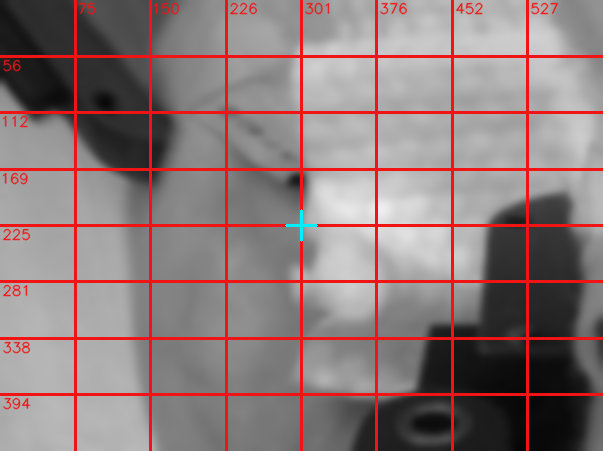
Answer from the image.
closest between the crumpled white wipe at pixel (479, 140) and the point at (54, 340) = The crumpled white wipe at pixel (479, 140)
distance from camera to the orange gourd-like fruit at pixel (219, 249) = 12.1 centimetres
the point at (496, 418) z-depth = 6.7 centimetres
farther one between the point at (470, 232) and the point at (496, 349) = The point at (470, 232)
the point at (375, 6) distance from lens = 12.0 centimetres
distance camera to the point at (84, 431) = 23.0 centimetres
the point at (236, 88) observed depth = 13.3 centimetres
